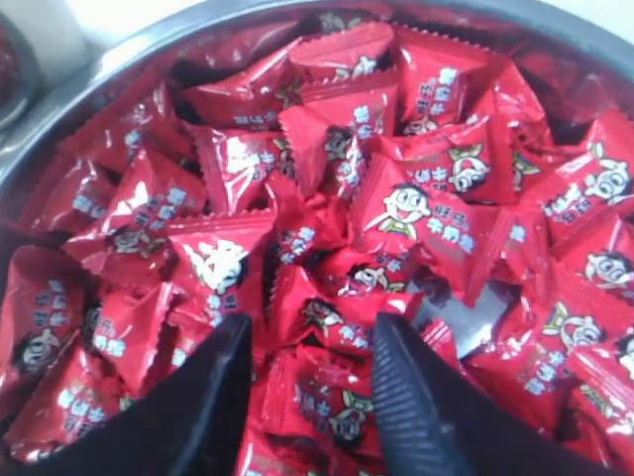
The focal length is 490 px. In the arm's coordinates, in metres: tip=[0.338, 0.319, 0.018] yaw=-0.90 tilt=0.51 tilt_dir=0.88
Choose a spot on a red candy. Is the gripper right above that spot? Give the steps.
Red candy: pixel (122, 247)
Spot straight below the gripper: (319, 339)
Offset right in the image ≈ -0.056 m
Offset up in the image ≈ 0.024 m
Image right, in the arm's axes = (cos(yaw), sin(yaw)) = (cos(-0.90), sin(-0.90)) = (0.622, -0.783)
Image up, in the arm's axes = (-sin(yaw), cos(yaw)) = (0.783, 0.622)
Move = offset right · image right + offset up · image up = -0.056 · (0.622, -0.783) + 0.024 · (0.783, 0.622) = (-0.016, 0.059) m
New position = tip + move = (0.338, 0.319) + (-0.016, 0.059) = (0.322, 0.378) m
Length of the move = √((-0.016)² + 0.059²) = 0.061 m
Lined up (within 0.02 m)? 0.061 ≥ 0.02, so no
